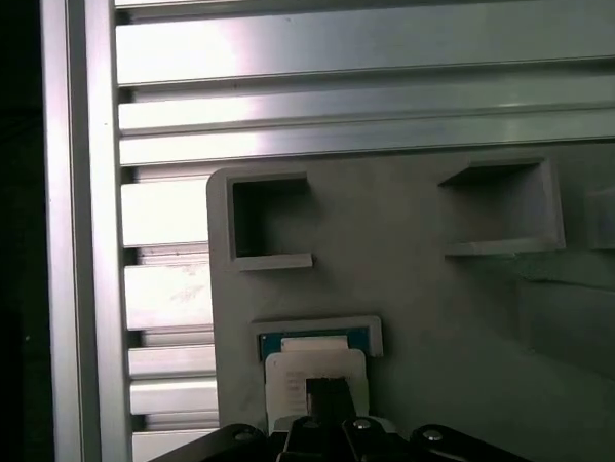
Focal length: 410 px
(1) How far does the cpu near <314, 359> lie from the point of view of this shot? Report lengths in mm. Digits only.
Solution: 172
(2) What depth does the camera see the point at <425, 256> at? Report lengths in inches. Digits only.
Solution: 7.5
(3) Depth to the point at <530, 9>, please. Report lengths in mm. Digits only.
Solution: 202
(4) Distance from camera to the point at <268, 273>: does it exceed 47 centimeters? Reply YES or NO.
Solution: NO
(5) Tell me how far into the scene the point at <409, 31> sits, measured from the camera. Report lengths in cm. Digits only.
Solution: 20.2
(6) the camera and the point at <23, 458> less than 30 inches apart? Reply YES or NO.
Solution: NO
